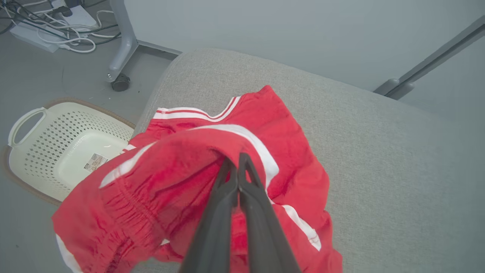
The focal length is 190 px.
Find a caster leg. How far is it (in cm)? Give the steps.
Location: (121, 81)
Edge pixels: (114, 91), (128, 77)
Span in the image = √((128 - 114)² + (91 - 77)²) = 20 px
True span ≈ 7.2 cm
Depth = focal length × true span / span in the image = 190 × 7.2 / 20 = 68.4 cm
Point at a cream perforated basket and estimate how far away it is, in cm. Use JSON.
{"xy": [46, 148], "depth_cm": 49.4}
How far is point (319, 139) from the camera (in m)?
0.288
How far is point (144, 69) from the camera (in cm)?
72.5
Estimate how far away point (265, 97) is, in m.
0.272
